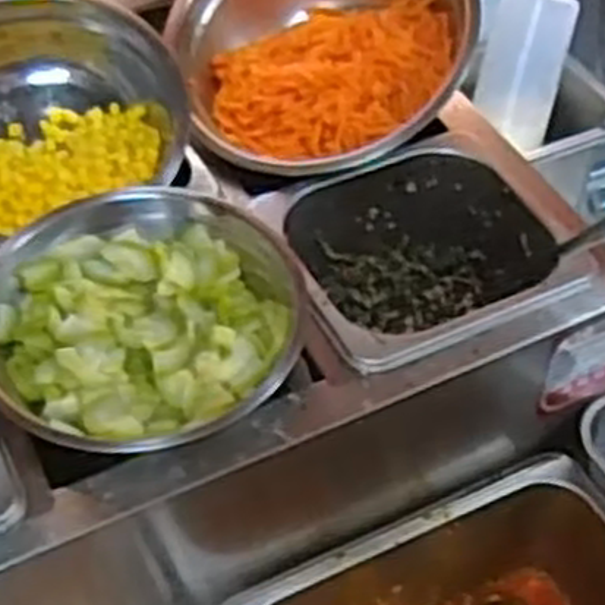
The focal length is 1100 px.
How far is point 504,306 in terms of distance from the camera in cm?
64.3

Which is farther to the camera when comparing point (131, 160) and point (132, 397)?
point (131, 160)

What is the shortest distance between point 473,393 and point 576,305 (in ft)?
0.40

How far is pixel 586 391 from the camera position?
691 mm

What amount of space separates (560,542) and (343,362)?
0.22 meters

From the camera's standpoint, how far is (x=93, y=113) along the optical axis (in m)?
0.76

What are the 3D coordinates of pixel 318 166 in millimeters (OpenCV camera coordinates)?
(11, -88, 727)

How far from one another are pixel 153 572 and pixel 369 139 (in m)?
0.32

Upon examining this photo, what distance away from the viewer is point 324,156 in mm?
752

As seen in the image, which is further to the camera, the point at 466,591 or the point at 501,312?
the point at 466,591

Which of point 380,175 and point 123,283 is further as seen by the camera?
point 380,175

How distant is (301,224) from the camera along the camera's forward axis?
730mm

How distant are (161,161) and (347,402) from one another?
0.722 feet

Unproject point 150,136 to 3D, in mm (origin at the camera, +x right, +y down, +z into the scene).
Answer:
(-99, -107, 738)

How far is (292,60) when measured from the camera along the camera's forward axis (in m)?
0.77

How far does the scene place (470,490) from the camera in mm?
698

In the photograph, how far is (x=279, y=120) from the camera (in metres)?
0.75

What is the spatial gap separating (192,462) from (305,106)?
28.0cm

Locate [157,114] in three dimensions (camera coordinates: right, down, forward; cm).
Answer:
(-9.8, -12.6, 76.5)

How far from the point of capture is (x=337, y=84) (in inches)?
29.40

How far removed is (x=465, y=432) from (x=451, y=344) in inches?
5.48
